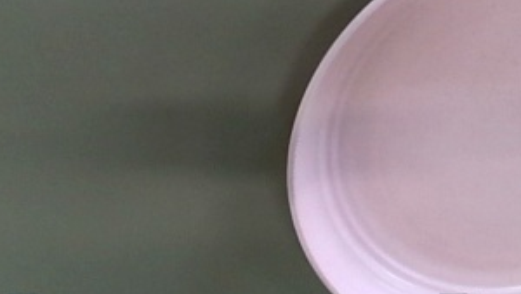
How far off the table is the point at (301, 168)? 20 millimetres
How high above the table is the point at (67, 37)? 0 millimetres
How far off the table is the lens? 262 millimetres
